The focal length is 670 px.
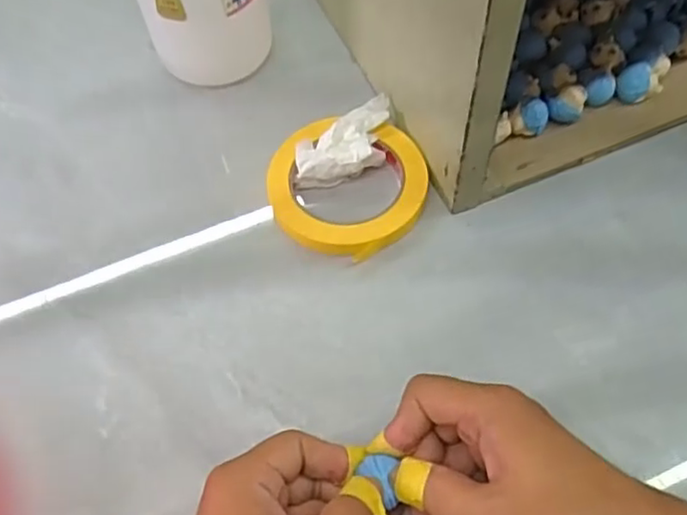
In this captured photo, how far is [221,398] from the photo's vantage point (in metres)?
0.403

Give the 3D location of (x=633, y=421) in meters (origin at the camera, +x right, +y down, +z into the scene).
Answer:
(0.165, 0.093, 0.383)

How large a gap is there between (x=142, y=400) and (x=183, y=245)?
0.110 m

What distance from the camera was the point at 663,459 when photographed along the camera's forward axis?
36.9 centimetres

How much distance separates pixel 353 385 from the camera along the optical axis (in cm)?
40.2

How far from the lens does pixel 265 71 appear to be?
1.763 ft

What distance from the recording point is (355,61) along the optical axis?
21.17 inches

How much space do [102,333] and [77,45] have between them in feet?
0.900

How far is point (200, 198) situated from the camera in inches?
19.13

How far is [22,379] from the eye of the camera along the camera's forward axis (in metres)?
0.417

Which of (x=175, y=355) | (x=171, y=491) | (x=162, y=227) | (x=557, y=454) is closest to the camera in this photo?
(x=557, y=454)

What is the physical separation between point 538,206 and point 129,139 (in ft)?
1.004

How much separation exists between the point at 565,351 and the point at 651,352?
0.052 meters

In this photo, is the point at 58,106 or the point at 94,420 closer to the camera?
the point at 94,420

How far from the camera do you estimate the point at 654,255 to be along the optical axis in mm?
439

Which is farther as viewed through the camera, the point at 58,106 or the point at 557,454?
the point at 58,106

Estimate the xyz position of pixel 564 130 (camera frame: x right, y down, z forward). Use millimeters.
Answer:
(157, -90, 476)

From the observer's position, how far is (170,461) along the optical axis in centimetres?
38.5

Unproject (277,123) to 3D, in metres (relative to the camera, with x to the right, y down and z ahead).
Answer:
(-0.051, -0.104, 0.518)

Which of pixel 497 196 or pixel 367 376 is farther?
pixel 497 196

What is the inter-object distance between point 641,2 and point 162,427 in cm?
45.5

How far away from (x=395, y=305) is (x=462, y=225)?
0.245ft

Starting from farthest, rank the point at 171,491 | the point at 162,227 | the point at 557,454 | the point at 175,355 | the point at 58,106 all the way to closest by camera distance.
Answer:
1. the point at 58,106
2. the point at 162,227
3. the point at 175,355
4. the point at 171,491
5. the point at 557,454
